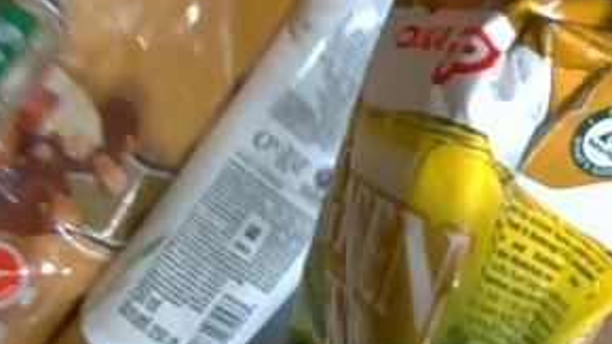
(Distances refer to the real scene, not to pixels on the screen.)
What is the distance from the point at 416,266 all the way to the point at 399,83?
0.025 metres

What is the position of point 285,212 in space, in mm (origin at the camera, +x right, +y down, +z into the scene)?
(-6, 13, 225)

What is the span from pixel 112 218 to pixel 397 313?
16.4 cm

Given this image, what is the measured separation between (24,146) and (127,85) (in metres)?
0.036

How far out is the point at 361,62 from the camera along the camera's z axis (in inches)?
8.77

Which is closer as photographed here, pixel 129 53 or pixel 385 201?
pixel 385 201

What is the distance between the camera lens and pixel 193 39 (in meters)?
0.219

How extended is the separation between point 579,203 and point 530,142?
0.012 metres

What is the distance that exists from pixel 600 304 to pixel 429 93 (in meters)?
0.039

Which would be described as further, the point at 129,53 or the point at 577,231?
the point at 129,53

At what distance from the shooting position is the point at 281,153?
223 mm

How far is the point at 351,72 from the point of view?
0.728ft

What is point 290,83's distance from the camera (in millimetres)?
220

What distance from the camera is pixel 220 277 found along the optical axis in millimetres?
224

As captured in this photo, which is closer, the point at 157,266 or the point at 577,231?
the point at 577,231

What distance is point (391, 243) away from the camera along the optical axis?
0.082 meters

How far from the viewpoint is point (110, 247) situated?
0.755ft

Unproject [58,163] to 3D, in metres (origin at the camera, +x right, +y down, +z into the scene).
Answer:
(-0.075, -0.003, 0.220)

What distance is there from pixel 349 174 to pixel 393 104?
0.013 meters

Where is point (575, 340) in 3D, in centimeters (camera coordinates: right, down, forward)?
(3.8, 2.4, 9.3)

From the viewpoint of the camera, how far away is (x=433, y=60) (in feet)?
0.277
